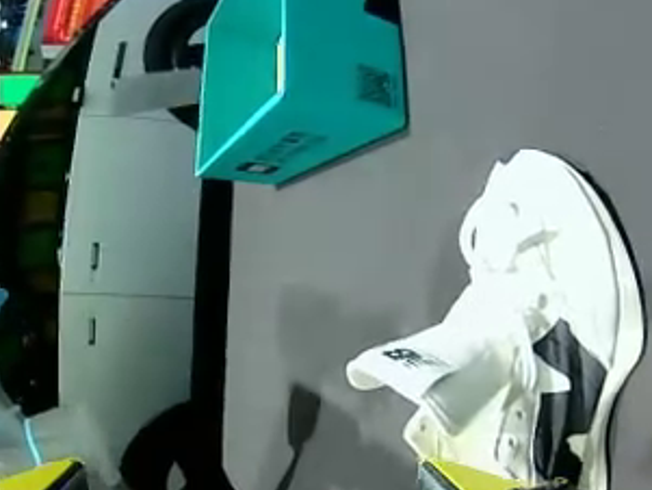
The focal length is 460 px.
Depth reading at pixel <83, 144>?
231 cm
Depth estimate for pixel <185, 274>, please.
254 cm
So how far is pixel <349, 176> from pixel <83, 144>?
228 cm
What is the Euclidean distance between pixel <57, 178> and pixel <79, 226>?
32 cm
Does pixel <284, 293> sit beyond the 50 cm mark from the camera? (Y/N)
Y
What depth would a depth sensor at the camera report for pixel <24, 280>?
216 cm
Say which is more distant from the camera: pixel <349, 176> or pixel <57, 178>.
pixel <57, 178>
